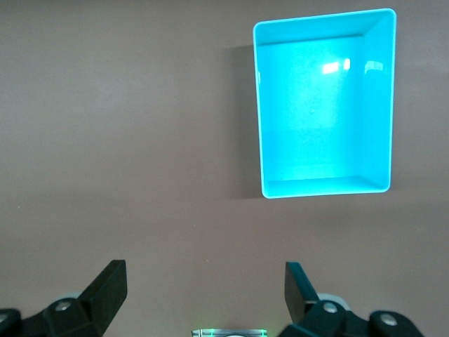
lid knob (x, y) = No lid knob in view.
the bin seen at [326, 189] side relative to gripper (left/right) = Right.
